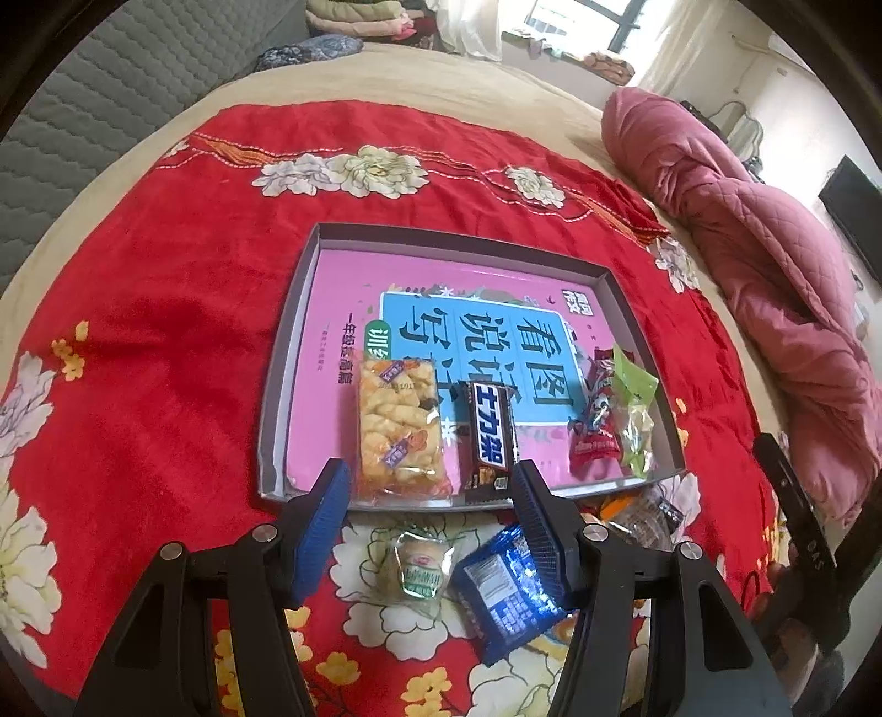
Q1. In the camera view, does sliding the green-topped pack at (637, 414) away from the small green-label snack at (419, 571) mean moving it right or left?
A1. right

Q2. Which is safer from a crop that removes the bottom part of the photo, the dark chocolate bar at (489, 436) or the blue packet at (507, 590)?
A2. the dark chocolate bar

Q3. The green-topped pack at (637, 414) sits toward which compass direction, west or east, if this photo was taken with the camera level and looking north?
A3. east

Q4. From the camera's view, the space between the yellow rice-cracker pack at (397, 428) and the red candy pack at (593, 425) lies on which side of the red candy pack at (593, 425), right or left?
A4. left

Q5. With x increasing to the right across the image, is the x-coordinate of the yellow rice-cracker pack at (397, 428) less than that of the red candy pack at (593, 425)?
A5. yes

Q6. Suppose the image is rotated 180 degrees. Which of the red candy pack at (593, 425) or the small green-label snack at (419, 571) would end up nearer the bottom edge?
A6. the red candy pack

